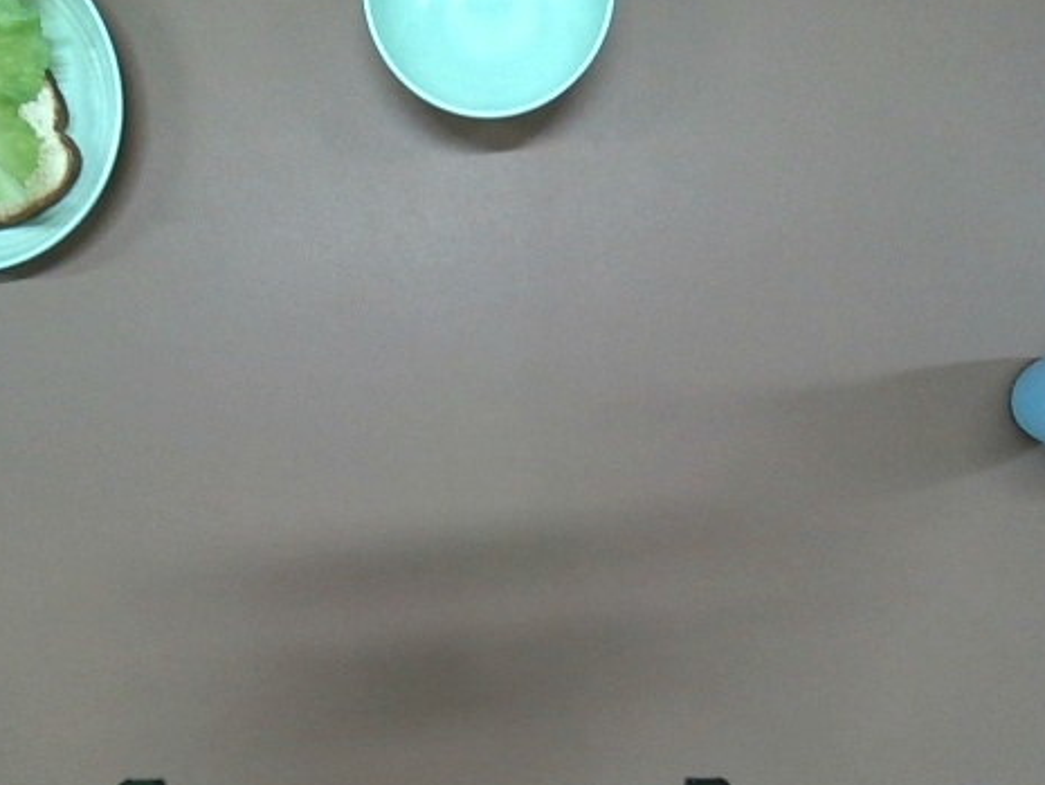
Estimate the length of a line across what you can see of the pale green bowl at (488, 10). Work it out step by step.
Real span ≈ 13.3 cm
Opposite edges: (367, 19), (610, 19)
Span in pixels = 610 - 367 = 243 px
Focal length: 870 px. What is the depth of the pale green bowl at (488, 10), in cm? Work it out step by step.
Depth = focal length * real span / span in pixels = 870 * 13.3 / 243 = 47.6 cm
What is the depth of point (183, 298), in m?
0.533
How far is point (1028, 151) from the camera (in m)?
0.531
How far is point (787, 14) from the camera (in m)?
0.516
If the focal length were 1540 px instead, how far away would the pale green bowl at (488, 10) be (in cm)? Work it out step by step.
Depth = focal length * real span / span in pixels = 1540 * 13.3 / 243 = 84.3 cm
